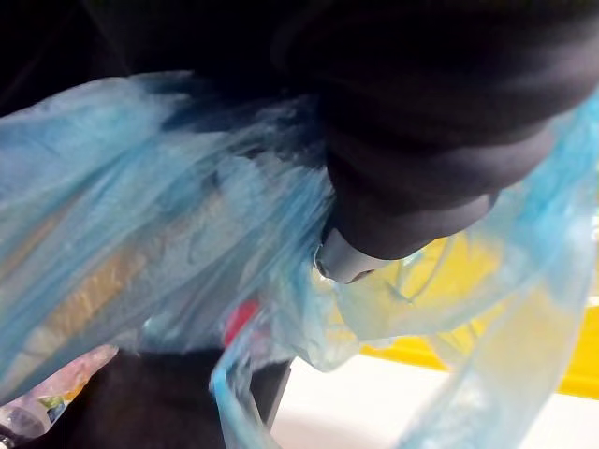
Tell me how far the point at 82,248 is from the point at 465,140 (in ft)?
0.490

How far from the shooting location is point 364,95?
0.071 m

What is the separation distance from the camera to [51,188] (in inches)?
4.34

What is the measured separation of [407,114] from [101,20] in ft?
0.286

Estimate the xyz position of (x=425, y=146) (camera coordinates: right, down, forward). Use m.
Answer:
(0.030, -0.022, 0.072)

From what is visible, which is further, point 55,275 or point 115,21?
point 55,275

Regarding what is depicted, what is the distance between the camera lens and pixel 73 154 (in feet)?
0.355

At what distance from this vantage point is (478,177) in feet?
0.238

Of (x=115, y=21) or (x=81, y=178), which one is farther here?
(x=81, y=178)

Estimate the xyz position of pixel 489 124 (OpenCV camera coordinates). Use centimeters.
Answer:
(4.0, -2.4, 6.3)

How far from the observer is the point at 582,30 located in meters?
0.046

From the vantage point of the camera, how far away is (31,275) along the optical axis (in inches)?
4.74

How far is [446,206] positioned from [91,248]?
0.468 ft

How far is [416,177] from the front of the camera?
0.076m

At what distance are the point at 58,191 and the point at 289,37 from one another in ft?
0.352

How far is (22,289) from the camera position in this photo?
12.1cm

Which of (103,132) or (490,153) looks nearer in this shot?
(490,153)
